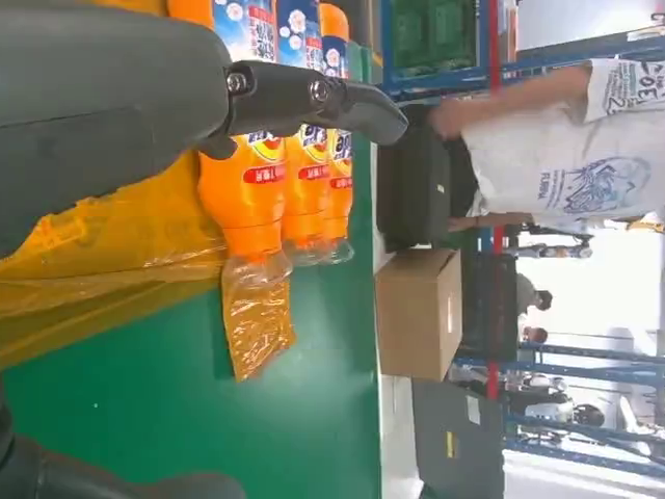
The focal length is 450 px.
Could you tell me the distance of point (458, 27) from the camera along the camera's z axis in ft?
7.890

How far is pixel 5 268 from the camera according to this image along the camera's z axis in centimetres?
24.6

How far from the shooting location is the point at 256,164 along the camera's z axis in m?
0.363

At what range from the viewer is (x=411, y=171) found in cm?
86.1

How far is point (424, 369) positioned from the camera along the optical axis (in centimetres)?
85.3

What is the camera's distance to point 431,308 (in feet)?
2.752

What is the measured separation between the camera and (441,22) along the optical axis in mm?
2436

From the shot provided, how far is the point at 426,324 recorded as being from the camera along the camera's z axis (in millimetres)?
844
